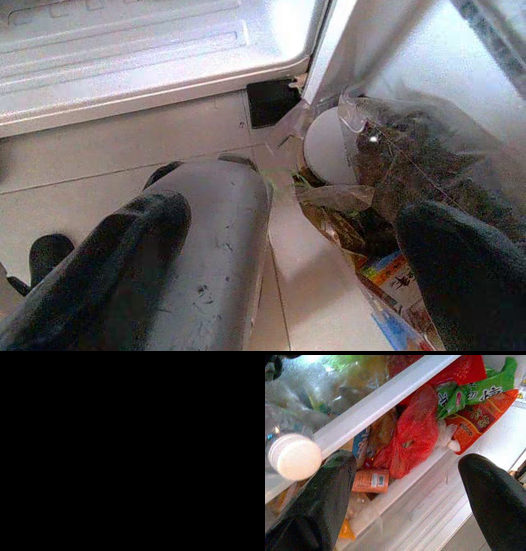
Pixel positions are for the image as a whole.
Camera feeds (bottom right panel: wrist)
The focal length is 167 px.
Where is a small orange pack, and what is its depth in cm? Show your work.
Position in the image: (370, 481)
Endpoints: (370, 469), (370, 492)
Size in the image = 492 - 469 = 23 px
True size: about 4.1 cm
Distance from the camera = focal length * true size / size in the image = 167 * 4.1 / 23 = 29.8 cm
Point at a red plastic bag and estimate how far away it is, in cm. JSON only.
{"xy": [413, 432], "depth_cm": 30.6}
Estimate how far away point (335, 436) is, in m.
0.17
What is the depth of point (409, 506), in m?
0.43
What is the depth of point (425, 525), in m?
0.52
